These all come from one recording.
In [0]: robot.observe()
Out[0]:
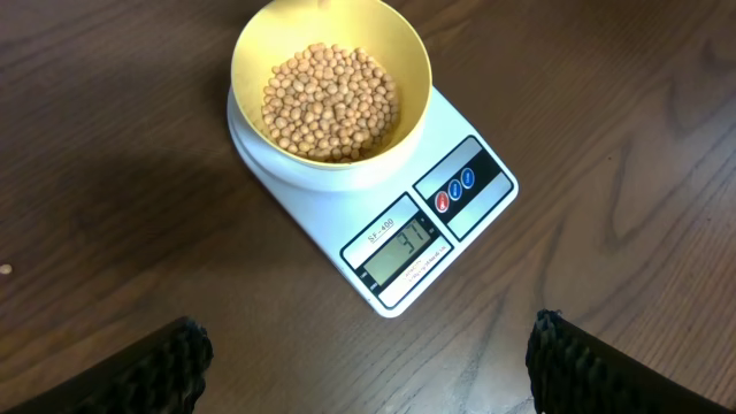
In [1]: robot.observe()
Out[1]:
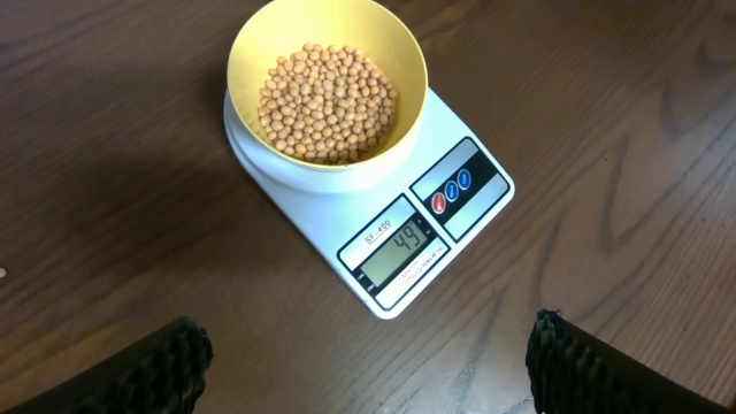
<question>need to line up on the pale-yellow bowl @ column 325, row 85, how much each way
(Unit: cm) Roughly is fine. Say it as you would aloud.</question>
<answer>three centimetres left and three centimetres up</answer>
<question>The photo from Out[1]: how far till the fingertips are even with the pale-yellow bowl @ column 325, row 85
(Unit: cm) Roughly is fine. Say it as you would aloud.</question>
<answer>twenty centimetres</answer>
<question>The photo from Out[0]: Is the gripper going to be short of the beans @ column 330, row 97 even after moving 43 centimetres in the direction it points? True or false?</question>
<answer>false</answer>
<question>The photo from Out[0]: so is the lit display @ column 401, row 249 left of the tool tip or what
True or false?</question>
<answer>false</answer>
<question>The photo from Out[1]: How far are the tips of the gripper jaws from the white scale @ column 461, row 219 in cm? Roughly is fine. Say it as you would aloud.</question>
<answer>twenty centimetres</answer>
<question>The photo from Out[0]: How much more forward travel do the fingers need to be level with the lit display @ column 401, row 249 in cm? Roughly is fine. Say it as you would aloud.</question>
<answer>sixteen centimetres</answer>
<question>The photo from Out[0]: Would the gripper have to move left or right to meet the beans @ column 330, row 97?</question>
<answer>left</answer>
